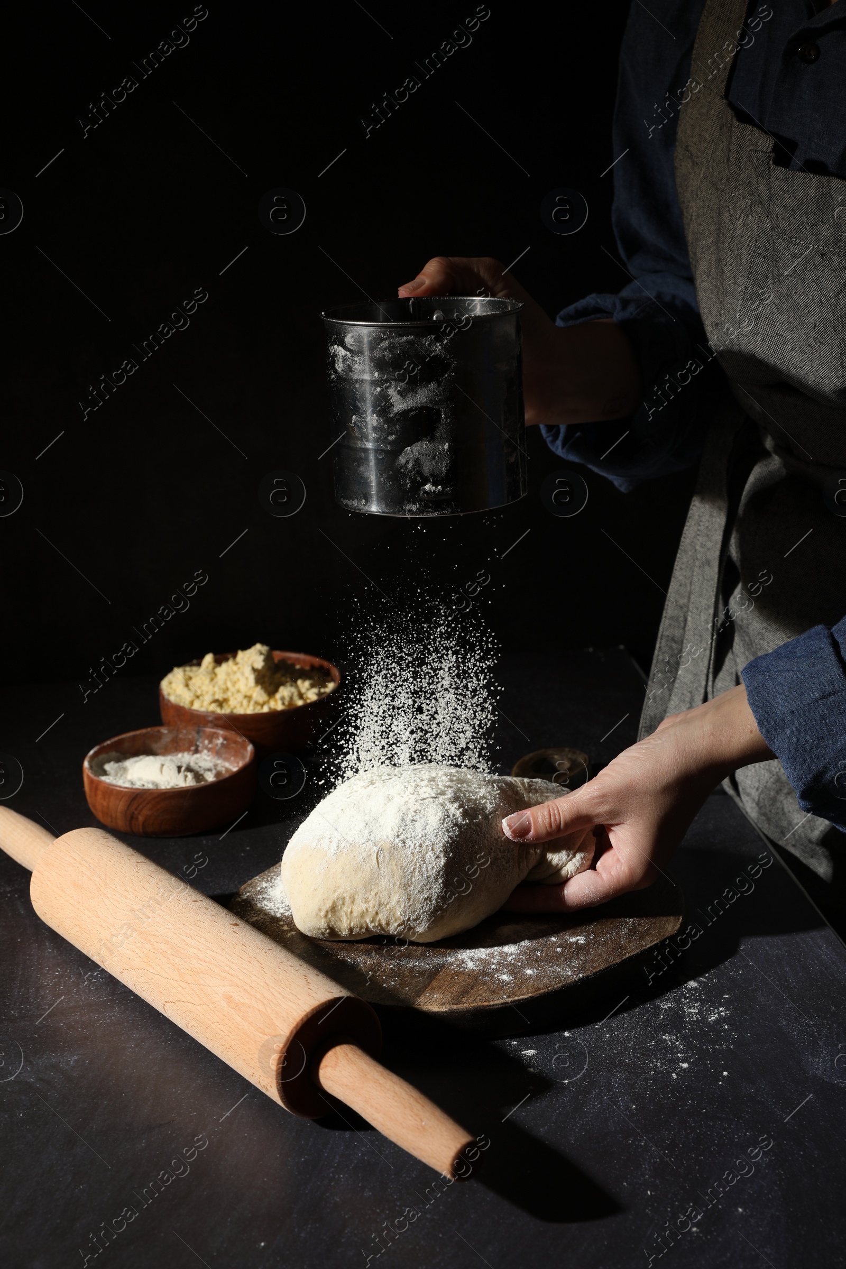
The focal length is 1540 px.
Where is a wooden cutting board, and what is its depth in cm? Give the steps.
Location: (481, 952)
Edge pixels: (237, 914), (675, 933)
Size in the image = sqrt((675 - 237)^2 + (933 - 914)^2) = 438 px
Actual size ≈ 23.0 cm
Depth = focal length * actual size / size in the image = 1540 * 23.0 / 438 = 80.9 cm
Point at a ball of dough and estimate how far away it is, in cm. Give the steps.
Location: (419, 854)
Edge pixels: (282, 877), (589, 831)
Size in the image = sqrt((589 - 282)^2 + (877 - 831)^2) = 310 px
Actual size ≈ 16.6 cm
Depth = focal length * actual size / size in the image = 1540 * 16.6 / 310 = 82.5 cm
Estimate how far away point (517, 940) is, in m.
0.822
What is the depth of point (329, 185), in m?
1.185
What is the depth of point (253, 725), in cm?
102.9
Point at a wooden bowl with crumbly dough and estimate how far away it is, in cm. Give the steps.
Location: (272, 721)
Edge pixels: (161, 720), (336, 707)
Size in the image = sqrt((336 - 161)^2 + (720 - 707)^2) = 175 px
Actual size ≈ 11.8 cm
Depth = focal length * actual size / size in the image = 1540 * 11.8 / 175 = 103.8 cm
